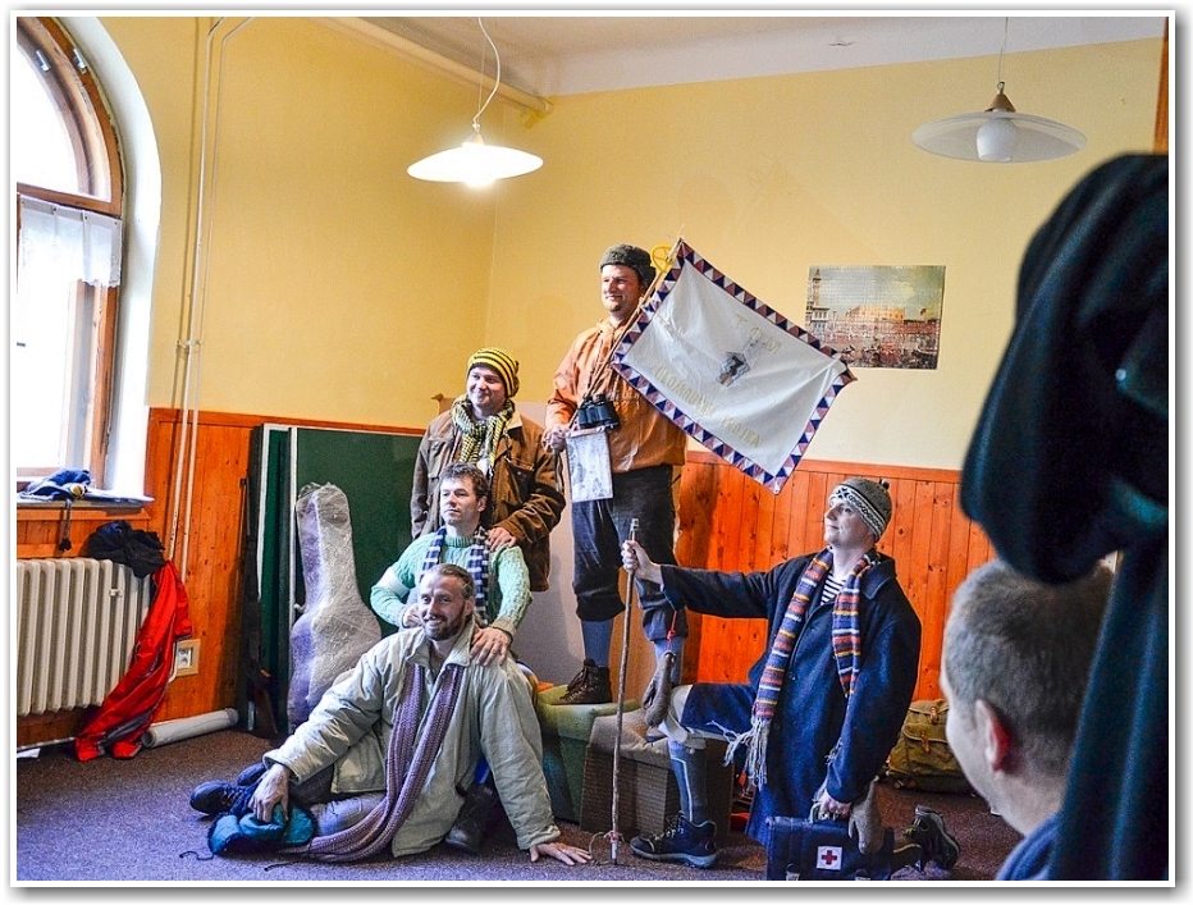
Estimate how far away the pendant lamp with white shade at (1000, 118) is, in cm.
245.5
